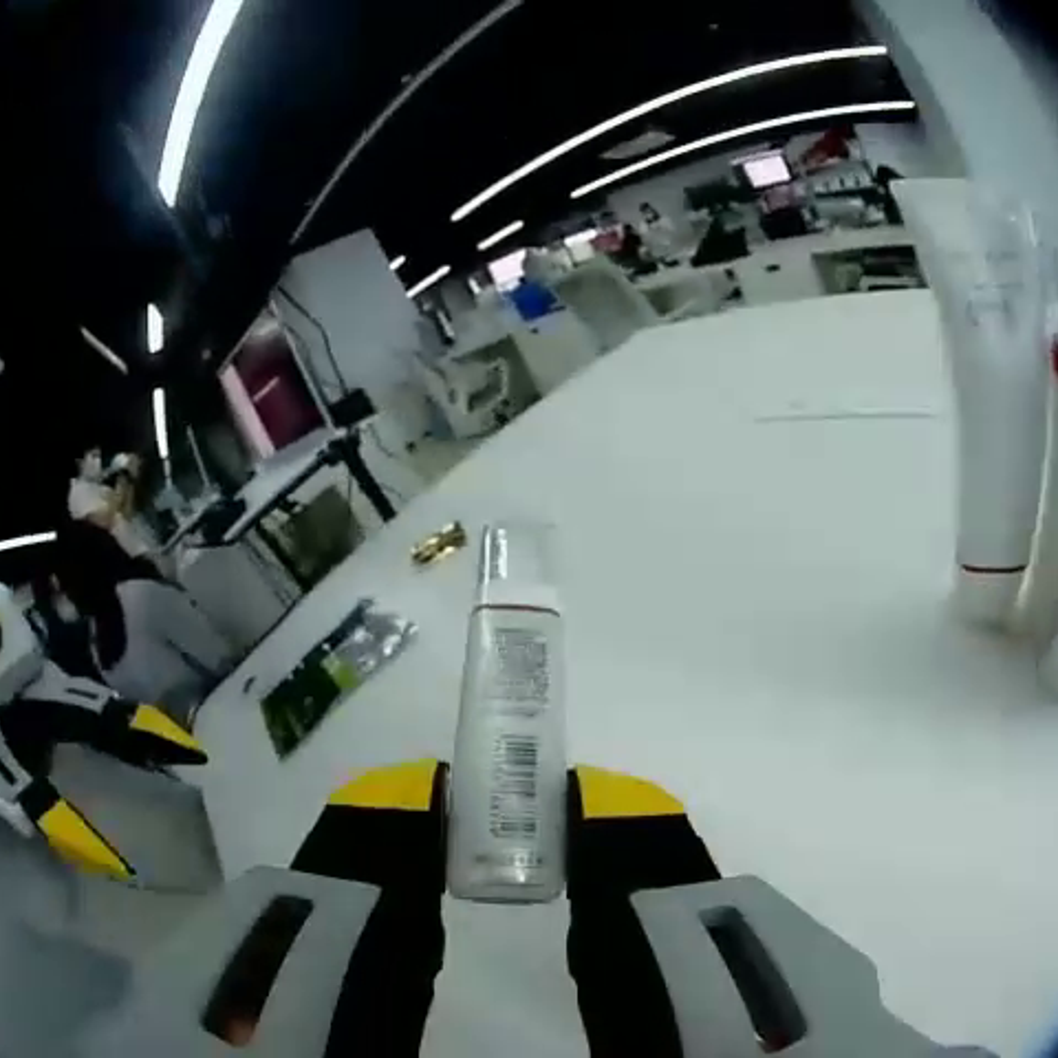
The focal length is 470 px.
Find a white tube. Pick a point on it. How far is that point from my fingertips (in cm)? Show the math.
Where the fingertips would meet: pixel (540, 743), depth ~ 12.8 cm
White tube: pixel (508, 759), depth ~ 9.9 cm
Forward = object depth - fingertip depth = 9.9 - 12.8 = -2.9 cm
Right of the fingertips ~ -1.0 cm
Down from the fingertips ~ -0.8 cm
Total distance = sqrt(forward**2 + right**2 + down**2) = sqrt((-2.9)**2 + (-1.0)**2 + (-0.8)**2) = 3.2 cm
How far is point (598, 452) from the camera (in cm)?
48.8
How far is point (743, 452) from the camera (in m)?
0.351
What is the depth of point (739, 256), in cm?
178.9
